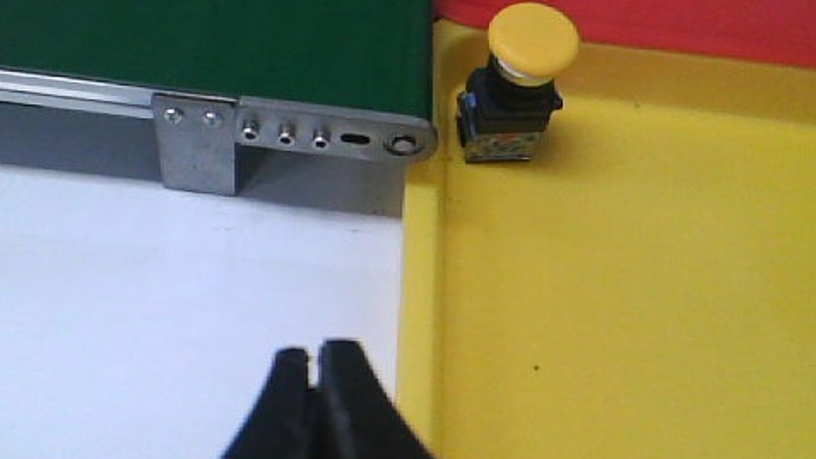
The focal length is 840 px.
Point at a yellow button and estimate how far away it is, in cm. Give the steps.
Pixel: (532, 38)
Endpoints: (490, 26), (575, 54)
Apparent span = √((575 − 490)² + (54 − 26)²) = 89 px
Actual span ≈ 3.6 cm
Distance from the camera = focal length × actual span ÷ apparent span = 840 × 3.6 ÷ 89 = 34.0 cm
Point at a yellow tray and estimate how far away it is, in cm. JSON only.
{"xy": [632, 370], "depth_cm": 35.0}
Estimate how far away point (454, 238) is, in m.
0.38
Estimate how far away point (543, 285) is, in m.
0.37
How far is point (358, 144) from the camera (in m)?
0.34
